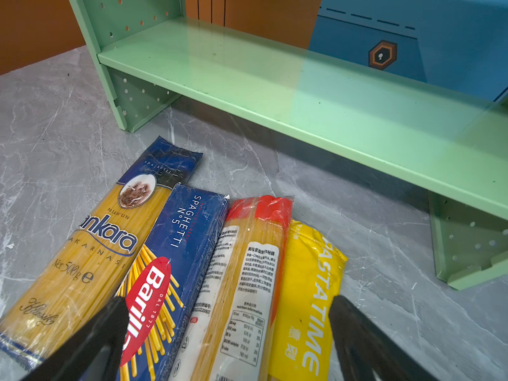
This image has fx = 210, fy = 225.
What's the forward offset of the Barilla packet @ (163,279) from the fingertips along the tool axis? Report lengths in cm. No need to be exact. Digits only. 8
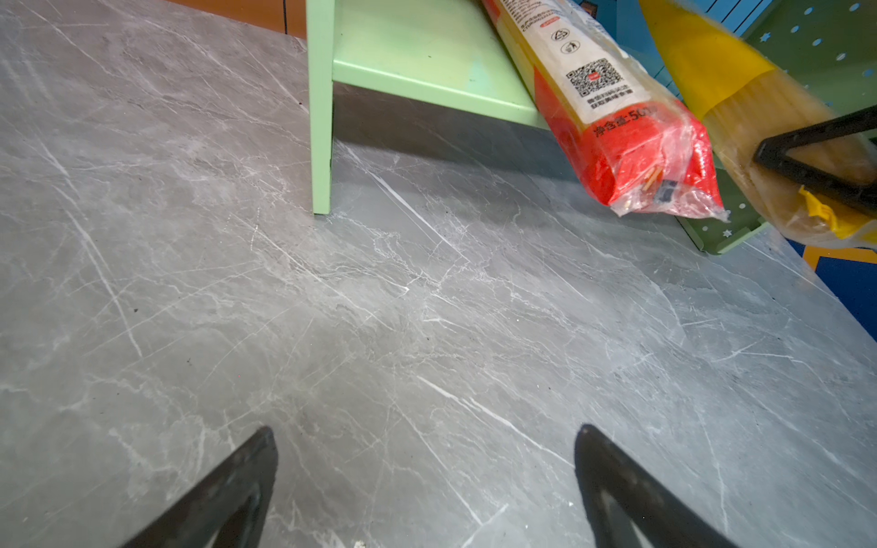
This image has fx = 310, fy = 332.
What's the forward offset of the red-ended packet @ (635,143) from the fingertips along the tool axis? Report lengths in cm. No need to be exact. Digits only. 10
